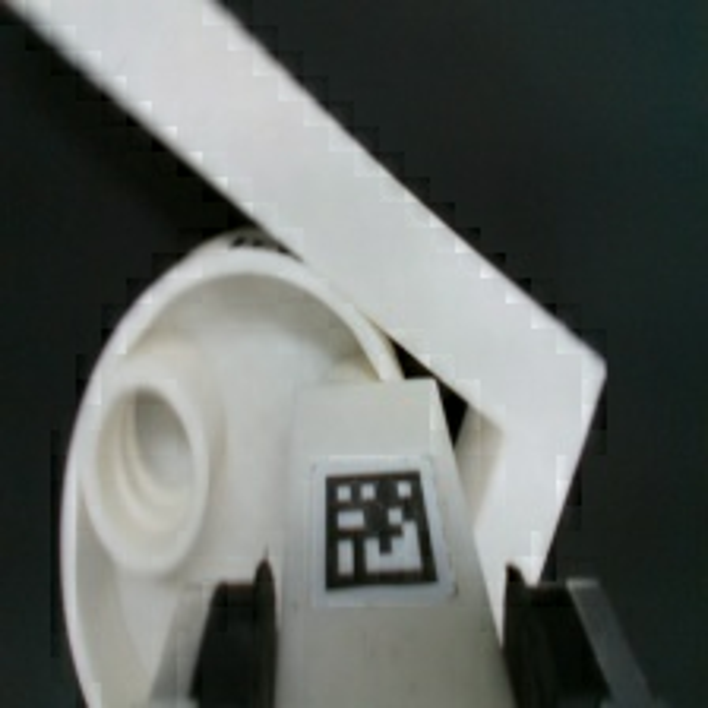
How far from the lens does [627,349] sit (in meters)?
0.161

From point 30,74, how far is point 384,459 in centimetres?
12.7

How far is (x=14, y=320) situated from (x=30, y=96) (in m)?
0.039

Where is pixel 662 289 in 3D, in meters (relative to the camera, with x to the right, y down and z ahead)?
(0.096, -0.011, 0.159)

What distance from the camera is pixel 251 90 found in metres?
0.119

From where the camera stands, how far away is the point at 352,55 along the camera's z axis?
14.7 centimetres

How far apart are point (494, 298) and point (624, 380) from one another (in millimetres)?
63

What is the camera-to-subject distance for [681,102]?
0.497 ft

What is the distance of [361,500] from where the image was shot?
0.280 feet

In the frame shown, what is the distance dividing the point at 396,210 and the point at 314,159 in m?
0.021

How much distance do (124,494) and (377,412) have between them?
82 millimetres

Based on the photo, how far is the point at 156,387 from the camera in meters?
0.128

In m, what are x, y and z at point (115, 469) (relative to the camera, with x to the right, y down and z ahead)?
(-0.068, 0.019, 0.139)

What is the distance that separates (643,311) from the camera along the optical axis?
0.160m

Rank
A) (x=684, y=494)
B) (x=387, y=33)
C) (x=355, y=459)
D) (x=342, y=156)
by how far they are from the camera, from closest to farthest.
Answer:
(x=355, y=459) < (x=342, y=156) < (x=387, y=33) < (x=684, y=494)

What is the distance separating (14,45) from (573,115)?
165 millimetres

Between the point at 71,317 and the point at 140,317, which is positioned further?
the point at 71,317

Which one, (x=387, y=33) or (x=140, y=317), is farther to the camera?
(x=387, y=33)

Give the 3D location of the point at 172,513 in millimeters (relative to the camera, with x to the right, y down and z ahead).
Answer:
(-54, 27, 144)

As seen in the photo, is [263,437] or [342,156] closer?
[342,156]

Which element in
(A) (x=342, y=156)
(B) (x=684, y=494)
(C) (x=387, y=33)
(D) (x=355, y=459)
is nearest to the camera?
(D) (x=355, y=459)

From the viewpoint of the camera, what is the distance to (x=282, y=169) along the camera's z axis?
122 mm

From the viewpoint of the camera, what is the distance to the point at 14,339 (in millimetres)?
156
